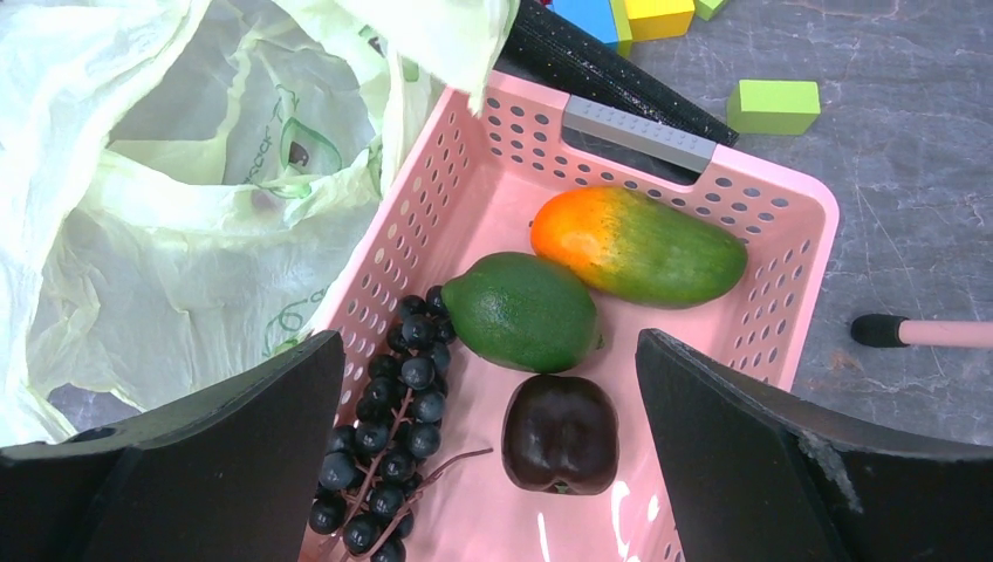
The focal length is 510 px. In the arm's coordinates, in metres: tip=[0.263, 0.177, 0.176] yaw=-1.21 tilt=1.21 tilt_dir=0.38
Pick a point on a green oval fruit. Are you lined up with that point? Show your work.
Green oval fruit: pixel (521, 310)
Spot straight below the gripper: (509, 397)
Offset right in the picture ≈ 0.009 m
Offset up in the picture ≈ 0.037 m
Picture right, in the arm's axes = (cos(yaw), sin(yaw)) = (cos(-1.21), sin(-1.21)) = (0.353, -0.936)
Picture up, in the arm's axes = (-sin(yaw), cos(yaw)) = (0.936, 0.353)
Move = offset right * picture right + offset up * picture up = 0.009 * (0.353, -0.936) + 0.037 * (0.936, 0.353) = (0.038, 0.005) m
New position = tip + move = (0.263, 0.177) + (0.038, 0.005) = (0.301, 0.182) m
Length of the move = sqrt(0.038^2 + 0.005^2) = 0.038 m
Lined up (within 0.02 m)? 0.038 >= 0.02, so no
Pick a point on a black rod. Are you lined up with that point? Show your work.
Black rod: pixel (621, 76)
Spot straight below the gripper: (509, 397)
Offset right in the picture ≈ 0.075 m
Offset up in the picture ≈ 0.196 m
Picture right, in the arm's axes = (cos(yaw), sin(yaw)) = (cos(-1.21), sin(-1.21)) = (0.353, -0.936)
Picture up, in the arm's axes = (-sin(yaw), cos(yaw)) = (0.936, 0.353)
Move = offset right * picture right + offset up * picture up = 0.075 * (0.353, -0.936) + 0.196 * (0.936, 0.353) = (0.210, -0.001) m
New position = tip + move = (0.263, 0.177) + (0.210, -0.001) = (0.473, 0.176) m
Length of the move = sqrt(0.210^2 + (-0.001)^2) = 0.210 m
Lined up (within 0.02 m)? 0.210 >= 0.02, so no
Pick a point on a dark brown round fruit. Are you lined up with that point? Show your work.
Dark brown round fruit: pixel (560, 433)
Spot straight below the gripper: (509, 397)
Offset right in the picture ≈ 0.027 m
Offset up in the picture ≈ -0.023 m
Picture right, in the arm's axes = (cos(yaw), sin(yaw)) = (cos(-1.21), sin(-1.21)) = (0.353, -0.936)
Picture up, in the arm's axes = (-sin(yaw), cos(yaw)) = (0.936, 0.353)
Move = offset right * picture right + offset up * picture up = 0.027 * (0.353, -0.936) + (-0.023) * (0.936, 0.353) = (-0.012, -0.033) m
New position = tip + move = (0.263, 0.177) + (-0.012, -0.033) = (0.251, 0.144) m
Length of the move = sqrt((-0.012)^2 + (-0.033)^2) = 0.035 m
Lined up (within 0.02 m)? 0.035 >= 0.02, so no
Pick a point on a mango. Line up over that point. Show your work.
Mango: pixel (638, 246)
Spot straight below the gripper: (509, 397)
Offset right in the picture ≈ 0.073 m
Offset up in the picture ≈ 0.074 m
Picture right, in the arm's axes = (cos(yaw), sin(yaw)) = (cos(-1.21), sin(-1.21)) = (0.353, -0.936)
Picture up, in the arm's axes = (-sin(yaw), cos(yaw)) = (0.936, 0.353)
Move = offset right * picture right + offset up * picture up = 0.073 * (0.353, -0.936) + 0.074 * (0.936, 0.353) = (0.095, -0.042) m
New position = tip + move = (0.263, 0.177) + (0.095, -0.042) = (0.358, 0.135) m
Length of the move = sqrt(0.095^2 + (-0.042)^2) = 0.104 m
Lined up before moving (within 0.02 m)? 0.104 >= 0.02, so no
